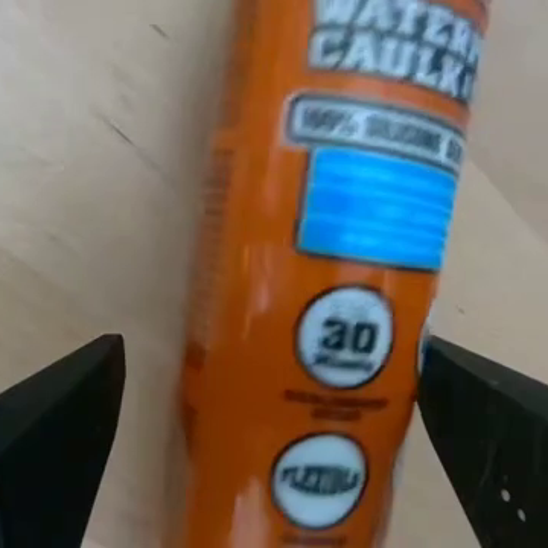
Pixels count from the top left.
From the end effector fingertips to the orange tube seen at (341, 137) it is 5.2 centimeters.
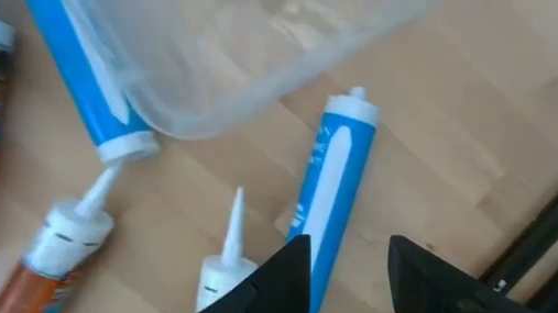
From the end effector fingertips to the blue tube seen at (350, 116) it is 21.1 centimeters.
